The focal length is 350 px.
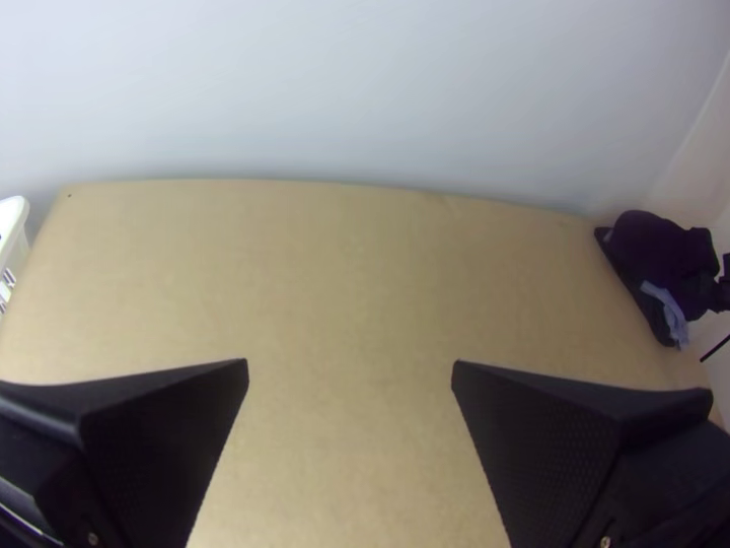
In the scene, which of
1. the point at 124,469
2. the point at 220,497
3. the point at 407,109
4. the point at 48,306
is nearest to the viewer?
the point at 124,469

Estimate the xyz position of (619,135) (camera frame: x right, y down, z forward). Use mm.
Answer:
(646, -350, 657)

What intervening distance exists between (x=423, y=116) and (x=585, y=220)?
0.464 m

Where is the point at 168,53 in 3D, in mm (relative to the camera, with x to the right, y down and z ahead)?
(-284, -329, 380)

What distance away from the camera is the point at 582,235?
64.7cm

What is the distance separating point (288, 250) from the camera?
403mm

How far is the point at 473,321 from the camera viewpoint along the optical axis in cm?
40.6

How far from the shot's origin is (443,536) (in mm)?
235

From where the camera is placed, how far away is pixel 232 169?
1.844 feet

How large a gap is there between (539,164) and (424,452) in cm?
67.5

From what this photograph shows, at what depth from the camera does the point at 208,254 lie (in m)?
0.368

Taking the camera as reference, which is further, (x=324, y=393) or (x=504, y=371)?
(x=324, y=393)

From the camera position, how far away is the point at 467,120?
0.584 m

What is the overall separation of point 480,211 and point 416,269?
21.7 cm

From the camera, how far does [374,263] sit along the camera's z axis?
1.395 ft

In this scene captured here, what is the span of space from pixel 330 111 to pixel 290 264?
0.288 meters

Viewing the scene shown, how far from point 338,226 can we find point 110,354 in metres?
0.313

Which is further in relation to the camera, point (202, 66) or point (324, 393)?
point (202, 66)

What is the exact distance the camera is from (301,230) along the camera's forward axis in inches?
16.92

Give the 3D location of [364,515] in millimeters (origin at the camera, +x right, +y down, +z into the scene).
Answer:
(2, 196, 237)

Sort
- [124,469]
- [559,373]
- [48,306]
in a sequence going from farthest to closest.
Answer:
1. [559,373]
2. [48,306]
3. [124,469]

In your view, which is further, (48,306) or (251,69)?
(251,69)

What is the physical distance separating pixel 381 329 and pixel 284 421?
142 millimetres
